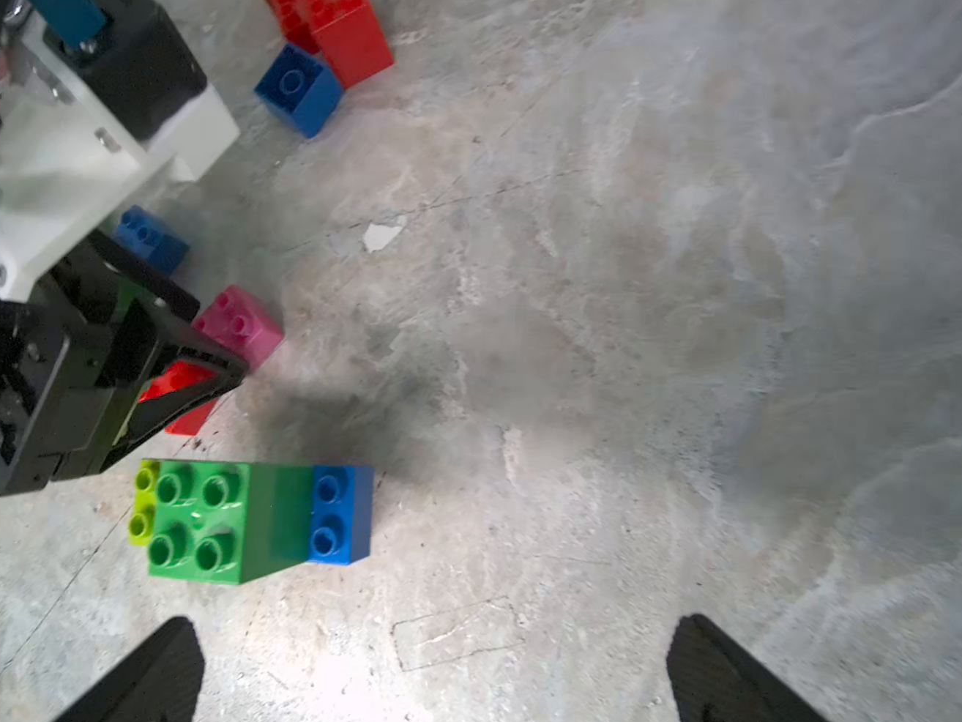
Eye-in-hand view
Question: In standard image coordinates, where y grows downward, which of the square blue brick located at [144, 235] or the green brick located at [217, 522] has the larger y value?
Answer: the green brick

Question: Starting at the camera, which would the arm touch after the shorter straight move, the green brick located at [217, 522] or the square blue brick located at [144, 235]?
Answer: the green brick

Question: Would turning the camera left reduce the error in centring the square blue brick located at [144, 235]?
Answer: yes

